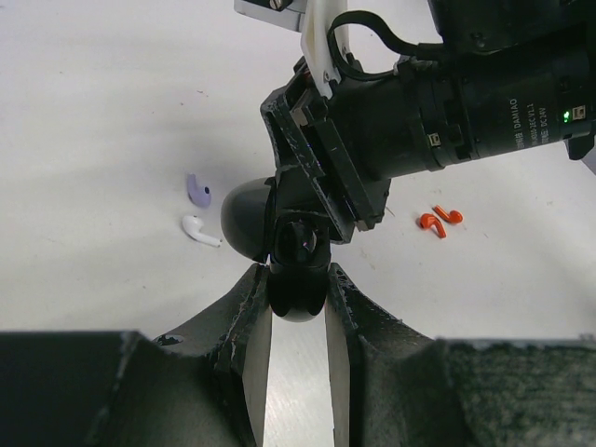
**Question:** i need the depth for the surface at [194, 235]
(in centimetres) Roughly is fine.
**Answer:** 26 centimetres.

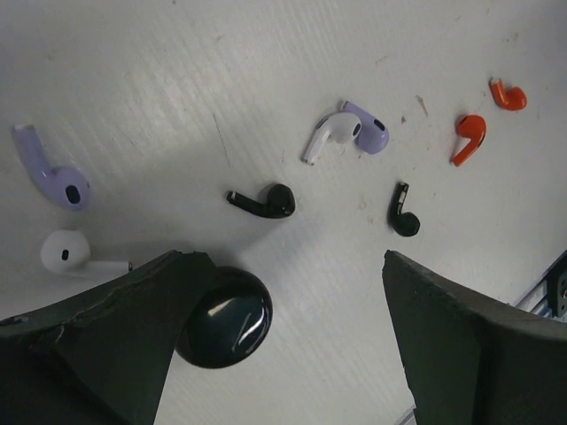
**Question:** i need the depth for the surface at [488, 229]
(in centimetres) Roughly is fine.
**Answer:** 27 centimetres.

